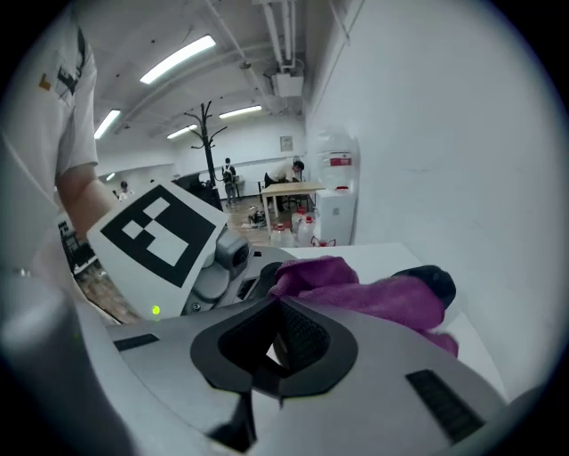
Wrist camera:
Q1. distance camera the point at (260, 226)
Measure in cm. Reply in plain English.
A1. About 288.8 cm from the camera.

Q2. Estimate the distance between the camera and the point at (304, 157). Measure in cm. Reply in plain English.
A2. That's 426.5 cm.

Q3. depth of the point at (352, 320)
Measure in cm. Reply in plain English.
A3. About 6.4 cm from the camera.

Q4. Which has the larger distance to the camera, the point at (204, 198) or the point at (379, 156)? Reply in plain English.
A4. The point at (204, 198) is the farther one.

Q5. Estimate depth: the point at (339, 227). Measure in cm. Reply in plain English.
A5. Depth: 107.5 cm.

